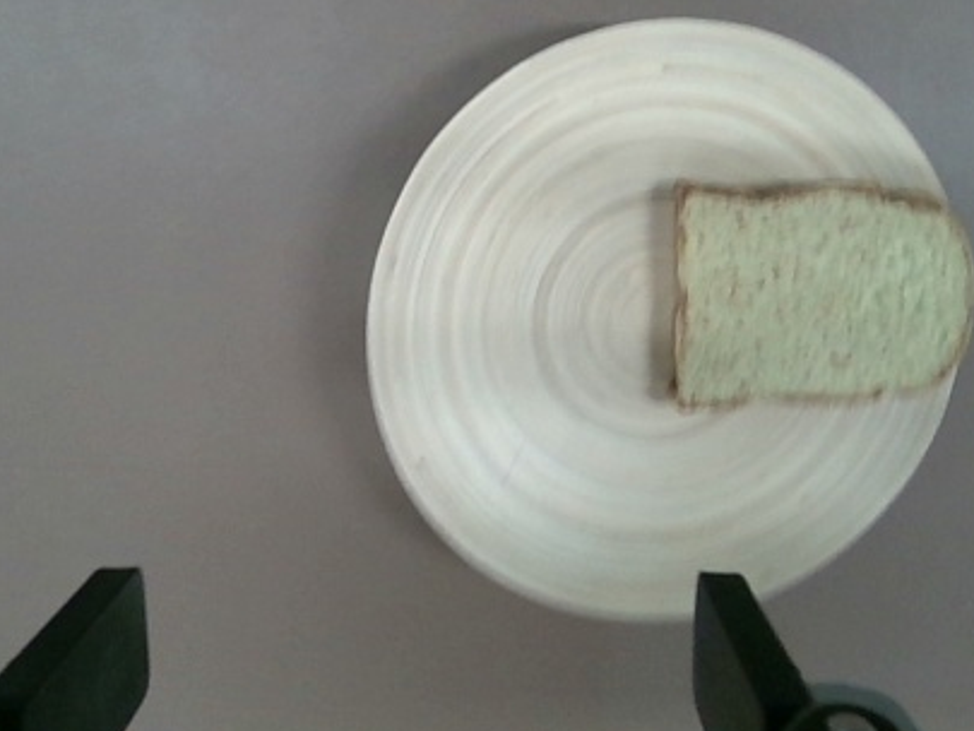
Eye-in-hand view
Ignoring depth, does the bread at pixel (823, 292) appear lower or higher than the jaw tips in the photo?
Higher.
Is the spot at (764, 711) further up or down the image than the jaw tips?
Down.
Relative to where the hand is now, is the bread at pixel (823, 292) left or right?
Right.
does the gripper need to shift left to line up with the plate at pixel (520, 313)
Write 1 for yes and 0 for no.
0
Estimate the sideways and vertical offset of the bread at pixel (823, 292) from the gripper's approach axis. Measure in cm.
Right: 18.1 cm / up: 2.7 cm.
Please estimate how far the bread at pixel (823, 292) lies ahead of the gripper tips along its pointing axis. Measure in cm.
30.3 cm.
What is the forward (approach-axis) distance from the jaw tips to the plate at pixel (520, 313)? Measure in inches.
12.5 in.
